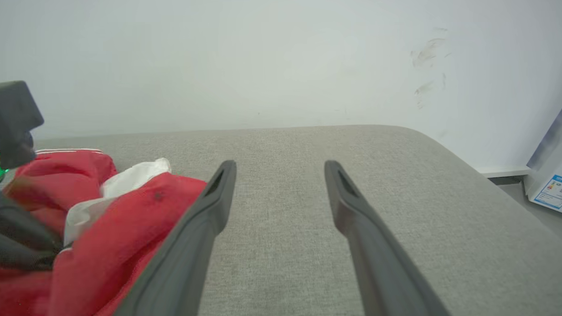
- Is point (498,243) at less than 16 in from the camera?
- Yep
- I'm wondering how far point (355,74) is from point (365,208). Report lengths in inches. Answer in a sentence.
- In the real scene, point (365,208) and point (355,74) are separated by 21.2 in, point to point.
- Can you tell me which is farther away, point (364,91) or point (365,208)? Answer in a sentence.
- Out of point (364,91) and point (365,208), the one further from the camera is point (364,91).
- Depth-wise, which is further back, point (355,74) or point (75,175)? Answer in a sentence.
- When point (355,74) and point (75,175) are compared by camera distance, the farther is point (355,74).
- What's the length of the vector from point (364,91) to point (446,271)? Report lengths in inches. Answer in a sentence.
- As the crow flies, point (364,91) to point (446,271) is 18.4 in.
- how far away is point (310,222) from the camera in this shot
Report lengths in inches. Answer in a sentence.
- The camera sees point (310,222) at a depth of 8.9 in.
